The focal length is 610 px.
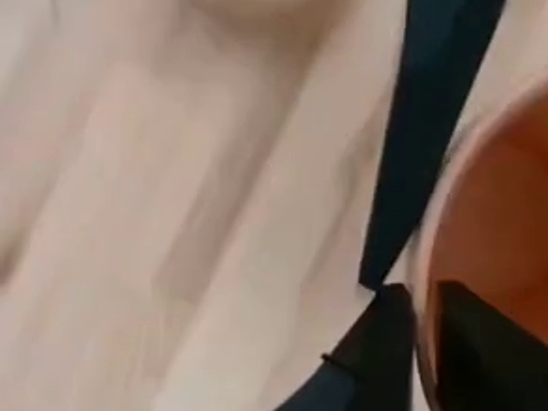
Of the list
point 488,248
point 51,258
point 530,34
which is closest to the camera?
point 488,248

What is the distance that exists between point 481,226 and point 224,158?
0.176 m

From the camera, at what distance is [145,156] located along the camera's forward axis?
1.047 ft

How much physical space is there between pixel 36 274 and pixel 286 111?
15.0cm

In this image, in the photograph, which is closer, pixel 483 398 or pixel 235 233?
pixel 483 398

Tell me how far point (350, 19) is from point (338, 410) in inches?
10.88

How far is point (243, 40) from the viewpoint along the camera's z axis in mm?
314

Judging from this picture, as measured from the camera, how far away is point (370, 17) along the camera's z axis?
0.309 meters

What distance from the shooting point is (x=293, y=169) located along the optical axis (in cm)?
31.2

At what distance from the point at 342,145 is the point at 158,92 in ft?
0.318

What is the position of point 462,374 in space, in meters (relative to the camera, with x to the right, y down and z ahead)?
(0.025, 0.023, 0.079)

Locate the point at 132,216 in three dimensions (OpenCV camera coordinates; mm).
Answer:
(-70, 6, 320)

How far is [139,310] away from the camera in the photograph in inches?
12.58

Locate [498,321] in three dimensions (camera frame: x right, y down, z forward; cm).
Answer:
(3.2, 1.7, 8.2)

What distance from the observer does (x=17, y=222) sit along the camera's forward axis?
32.5 cm

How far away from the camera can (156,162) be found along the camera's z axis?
0.319 meters

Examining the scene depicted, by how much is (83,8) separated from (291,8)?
0.106 metres

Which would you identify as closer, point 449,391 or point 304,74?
point 449,391

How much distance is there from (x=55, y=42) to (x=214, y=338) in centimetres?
17.0

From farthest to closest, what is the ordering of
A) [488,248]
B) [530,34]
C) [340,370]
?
[530,34], [488,248], [340,370]

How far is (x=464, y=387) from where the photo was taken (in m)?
0.079

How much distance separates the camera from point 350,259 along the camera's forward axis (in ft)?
1.013

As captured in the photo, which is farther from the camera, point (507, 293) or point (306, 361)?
point (306, 361)
